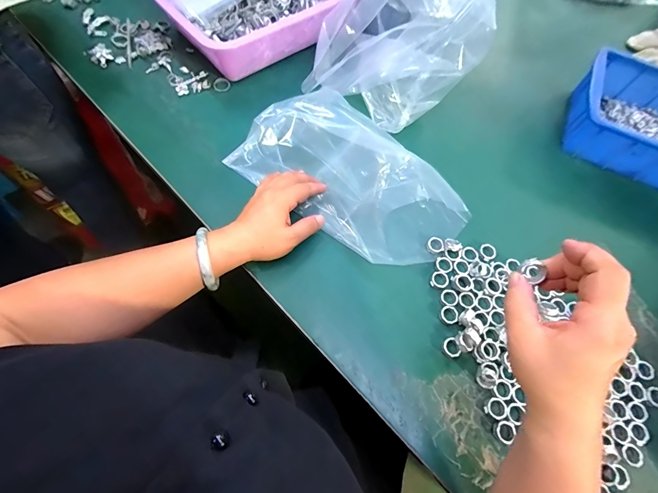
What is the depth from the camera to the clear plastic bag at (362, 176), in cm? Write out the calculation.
Opposite edges: (262, 111), (454, 238)
True size across the line of sight: about 29.5 cm
Size in pixels = sqrt((454 - 262)^2 + (238 - 111)^2) = 230 px
Focal length: about 330 px
Distance from the camera = focal length * true size / size in pixels = 330 * 29.5 / 230 = 42.3 cm
